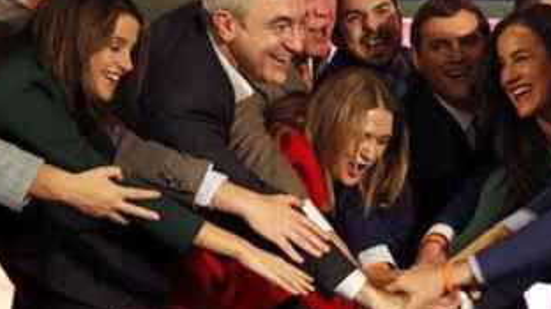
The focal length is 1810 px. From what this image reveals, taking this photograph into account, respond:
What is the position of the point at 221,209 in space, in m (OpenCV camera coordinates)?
(-0.10, 0.11, 3.55)

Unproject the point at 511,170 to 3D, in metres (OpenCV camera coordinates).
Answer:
(0.53, 0.04, 4.06)

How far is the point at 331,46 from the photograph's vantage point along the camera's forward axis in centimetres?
449

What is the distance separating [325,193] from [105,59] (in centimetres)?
61

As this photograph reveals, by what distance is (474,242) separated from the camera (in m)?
4.01

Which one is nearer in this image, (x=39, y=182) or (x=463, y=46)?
(x=39, y=182)

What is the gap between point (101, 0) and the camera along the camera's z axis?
11.6 feet

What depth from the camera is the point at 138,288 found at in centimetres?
349

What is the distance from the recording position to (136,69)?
147 inches

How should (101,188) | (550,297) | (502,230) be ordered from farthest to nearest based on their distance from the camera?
(550,297)
(502,230)
(101,188)

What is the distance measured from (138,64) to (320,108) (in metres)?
0.42

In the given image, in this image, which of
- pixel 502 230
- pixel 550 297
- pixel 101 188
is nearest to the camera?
pixel 101 188

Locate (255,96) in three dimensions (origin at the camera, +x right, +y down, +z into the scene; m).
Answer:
(-0.04, -0.12, 3.76)

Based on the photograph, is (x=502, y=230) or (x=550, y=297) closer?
(x=502, y=230)

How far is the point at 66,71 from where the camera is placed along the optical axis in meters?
3.48

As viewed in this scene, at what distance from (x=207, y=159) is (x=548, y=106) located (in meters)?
0.91

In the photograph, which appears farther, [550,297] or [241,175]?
[550,297]

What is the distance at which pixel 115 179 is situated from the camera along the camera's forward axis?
338 centimetres

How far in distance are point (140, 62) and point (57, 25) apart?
0.92 feet

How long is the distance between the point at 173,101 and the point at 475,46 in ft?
3.28

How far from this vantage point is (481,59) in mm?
4145

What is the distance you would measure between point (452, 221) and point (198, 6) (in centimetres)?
77

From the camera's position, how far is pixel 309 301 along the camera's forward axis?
148 inches
